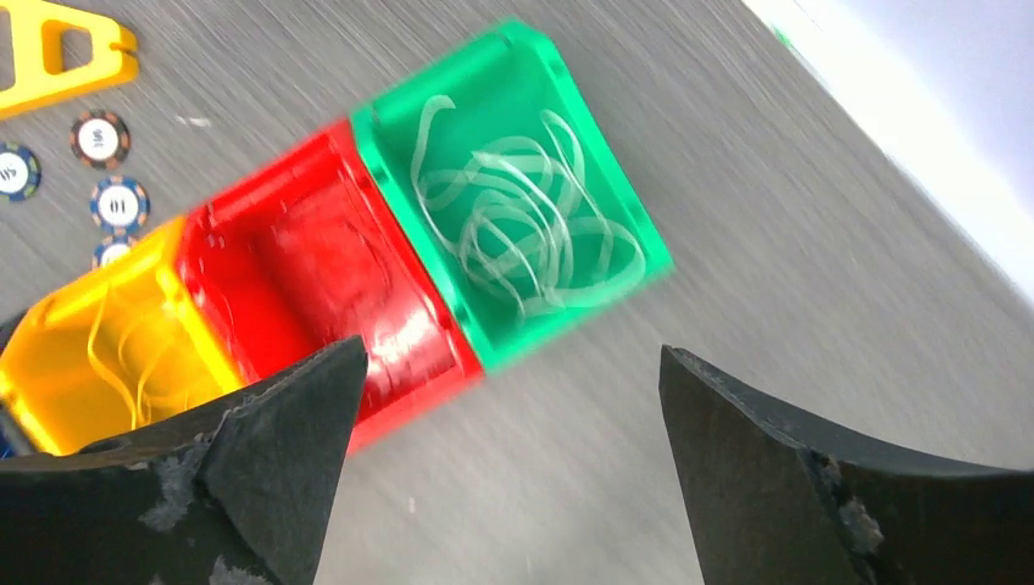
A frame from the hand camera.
Figure out the length of the green bin near (515,204).
18.1 centimeters
For my lab report, what is the width of the green bin near (515,204)?
11.8 centimeters
Compute the norm of the vector from the yellow bin near (112,358) to the green bin near (515,204).
28.3 centimeters
